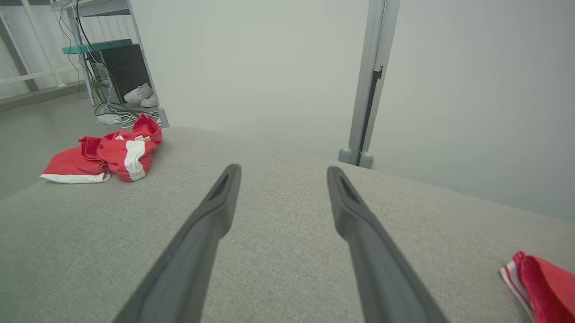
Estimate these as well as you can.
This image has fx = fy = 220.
what's the real distance the surface at column 110, row 36 to the surface at column 471, row 201
(Unit: feet) Just the number. 8.8
what's the real distance the surface at column 284, row 307 to the surface at column 75, row 102
(Unit: feet) Just the number. 9.7
what's the real distance the surface at column 47, row 78 to the surface at column 235, row 66
(Unit: feet) Just the number. 8.3
Quick one: depth of the surface at column 235, row 66 (feet)? Just the number. 2.6
does the surface at column 75, row 102 exceed 4.1 feet in distance from the camera yes
